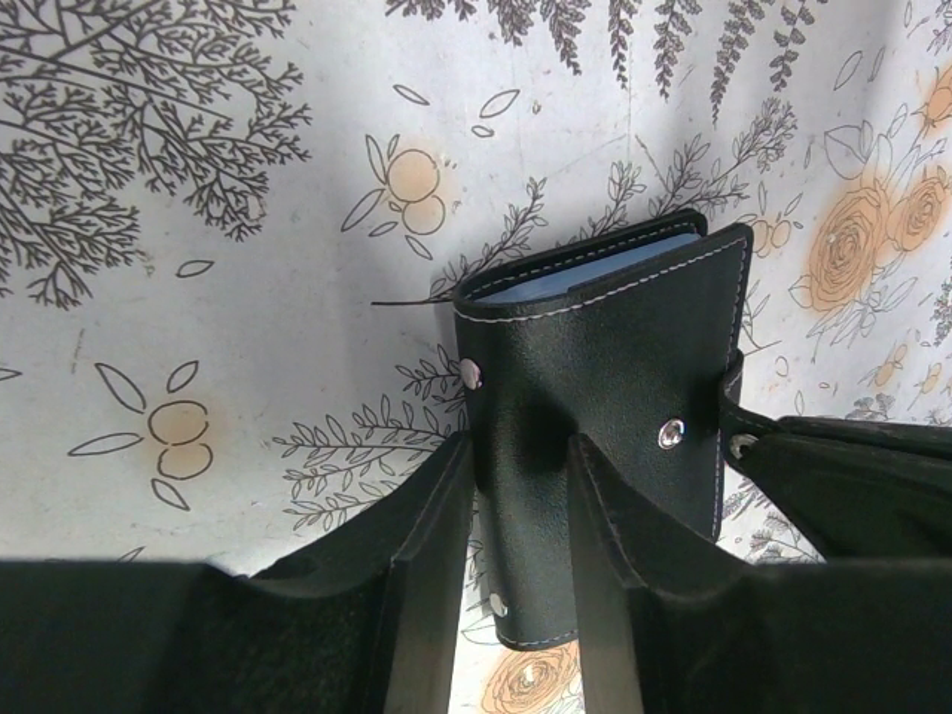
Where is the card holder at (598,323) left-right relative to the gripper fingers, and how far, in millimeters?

right 16 mm

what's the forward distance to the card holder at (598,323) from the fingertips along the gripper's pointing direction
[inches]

0.4 in

